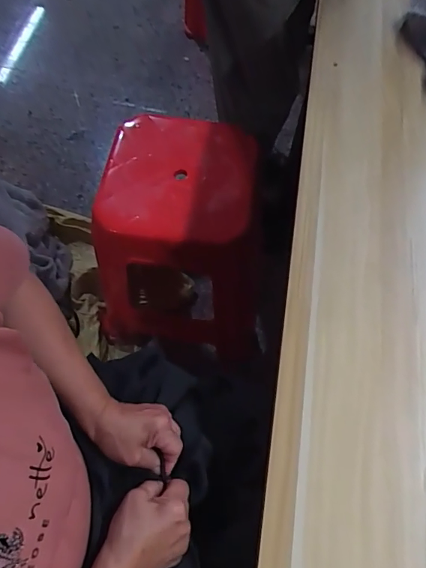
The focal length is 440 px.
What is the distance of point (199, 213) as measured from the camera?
31.45 inches

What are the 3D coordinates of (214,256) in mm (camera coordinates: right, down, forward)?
(4, -51, 813)

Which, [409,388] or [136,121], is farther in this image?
[136,121]

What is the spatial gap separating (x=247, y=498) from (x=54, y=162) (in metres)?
1.244

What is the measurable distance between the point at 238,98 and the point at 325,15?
0.302 m

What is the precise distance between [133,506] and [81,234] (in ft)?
3.145

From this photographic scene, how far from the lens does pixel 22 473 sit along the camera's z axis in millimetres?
288

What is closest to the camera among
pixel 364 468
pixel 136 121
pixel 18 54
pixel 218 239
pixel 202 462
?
pixel 364 468

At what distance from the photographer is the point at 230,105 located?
3.346 ft

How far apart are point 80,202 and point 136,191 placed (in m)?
0.592

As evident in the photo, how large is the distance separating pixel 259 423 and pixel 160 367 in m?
0.142

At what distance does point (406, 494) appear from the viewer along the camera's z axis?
434 millimetres

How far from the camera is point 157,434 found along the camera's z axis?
445mm

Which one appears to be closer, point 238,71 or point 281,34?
point 281,34

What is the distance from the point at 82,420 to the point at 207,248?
421 millimetres

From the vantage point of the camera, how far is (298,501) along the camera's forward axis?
0.412 metres

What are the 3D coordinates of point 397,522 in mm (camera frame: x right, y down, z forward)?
(179, 231, 421)

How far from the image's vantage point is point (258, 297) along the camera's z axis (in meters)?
0.961

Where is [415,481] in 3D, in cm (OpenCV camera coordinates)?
(20.5, 19.9, 43.9)

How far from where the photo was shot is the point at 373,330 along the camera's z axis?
0.506 m

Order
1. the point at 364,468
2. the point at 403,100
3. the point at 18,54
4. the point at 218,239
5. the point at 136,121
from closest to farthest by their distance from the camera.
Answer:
1. the point at 364,468
2. the point at 403,100
3. the point at 218,239
4. the point at 136,121
5. the point at 18,54

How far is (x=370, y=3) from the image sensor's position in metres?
0.755

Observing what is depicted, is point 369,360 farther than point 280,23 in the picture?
No
